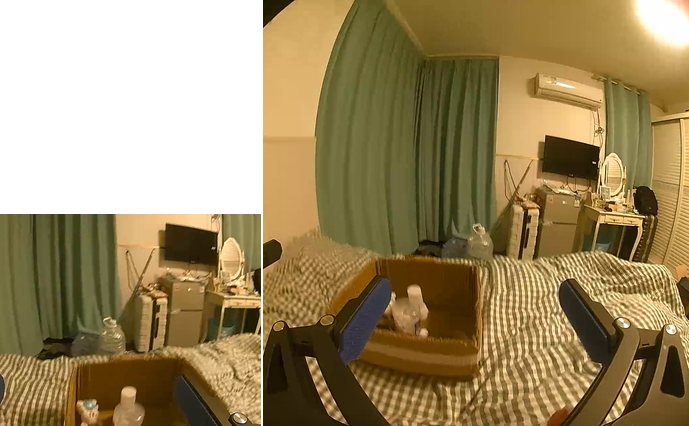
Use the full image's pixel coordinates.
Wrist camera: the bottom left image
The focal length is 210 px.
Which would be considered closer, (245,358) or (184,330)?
(245,358)

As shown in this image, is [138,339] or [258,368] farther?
[138,339]

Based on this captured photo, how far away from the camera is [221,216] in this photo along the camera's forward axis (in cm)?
236.5

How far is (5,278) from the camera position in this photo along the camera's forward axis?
1.310m

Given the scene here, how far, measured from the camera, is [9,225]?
132.8 centimetres

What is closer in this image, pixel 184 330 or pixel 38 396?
pixel 38 396

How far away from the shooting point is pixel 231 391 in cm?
57.2

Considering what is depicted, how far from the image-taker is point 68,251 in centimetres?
214.3

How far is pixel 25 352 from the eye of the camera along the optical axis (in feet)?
5.647

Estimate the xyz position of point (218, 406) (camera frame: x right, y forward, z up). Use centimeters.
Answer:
(4.2, 8.4, -3.9)

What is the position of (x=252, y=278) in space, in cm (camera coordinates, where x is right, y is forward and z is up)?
(175.7, 254.0, 56.1)

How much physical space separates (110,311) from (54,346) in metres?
0.762

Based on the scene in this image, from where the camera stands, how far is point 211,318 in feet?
8.170

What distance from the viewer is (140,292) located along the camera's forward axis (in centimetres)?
229.8

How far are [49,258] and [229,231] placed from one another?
7.591ft

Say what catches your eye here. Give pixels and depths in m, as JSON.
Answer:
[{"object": "white cap", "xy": [129, 394], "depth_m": 0.431}]

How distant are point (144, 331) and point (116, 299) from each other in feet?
1.718

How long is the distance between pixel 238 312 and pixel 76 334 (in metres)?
2.158
